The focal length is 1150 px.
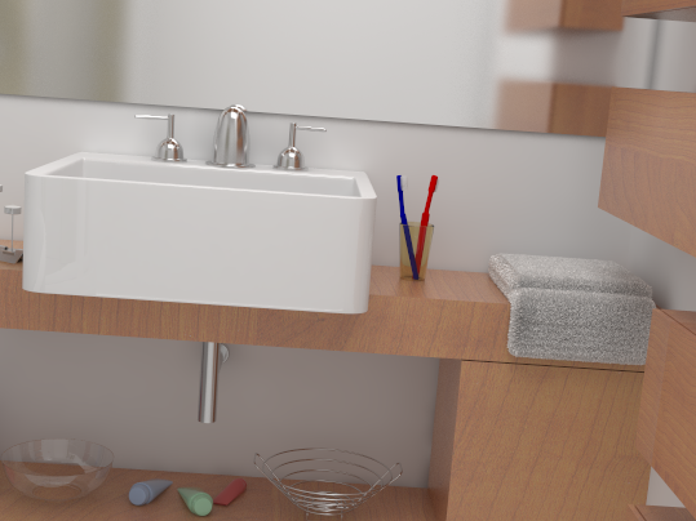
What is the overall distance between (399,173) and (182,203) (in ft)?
2.30

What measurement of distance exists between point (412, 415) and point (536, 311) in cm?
56

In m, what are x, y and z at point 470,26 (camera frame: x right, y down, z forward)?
(0.27, -0.52, 2.58)

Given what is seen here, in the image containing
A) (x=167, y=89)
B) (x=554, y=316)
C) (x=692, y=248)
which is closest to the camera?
(x=692, y=248)

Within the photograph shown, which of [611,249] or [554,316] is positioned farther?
[611,249]

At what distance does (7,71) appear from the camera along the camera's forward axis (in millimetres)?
2572

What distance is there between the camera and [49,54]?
8.42 ft

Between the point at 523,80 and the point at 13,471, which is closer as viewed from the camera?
the point at 13,471

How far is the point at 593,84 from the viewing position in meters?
2.61

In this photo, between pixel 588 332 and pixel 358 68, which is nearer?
pixel 588 332

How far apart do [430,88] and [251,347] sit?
73 centimetres

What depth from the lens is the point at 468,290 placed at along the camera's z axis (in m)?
2.44

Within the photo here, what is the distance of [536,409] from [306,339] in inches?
19.6

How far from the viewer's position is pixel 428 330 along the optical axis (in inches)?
92.1

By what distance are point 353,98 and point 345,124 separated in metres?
0.06

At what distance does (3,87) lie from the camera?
2.58 m

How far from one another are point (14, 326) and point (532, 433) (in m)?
1.09

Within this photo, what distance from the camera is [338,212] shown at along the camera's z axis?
6.90 ft

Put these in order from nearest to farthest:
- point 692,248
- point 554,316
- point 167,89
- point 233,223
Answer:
1. point 692,248
2. point 233,223
3. point 554,316
4. point 167,89

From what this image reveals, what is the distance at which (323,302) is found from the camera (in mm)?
2131

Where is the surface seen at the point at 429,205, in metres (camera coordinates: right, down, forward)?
(0.18, -0.12, 2.53)

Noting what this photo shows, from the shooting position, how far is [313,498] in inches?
95.4

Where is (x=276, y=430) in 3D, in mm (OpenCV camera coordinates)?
(-171, 408, 2739)
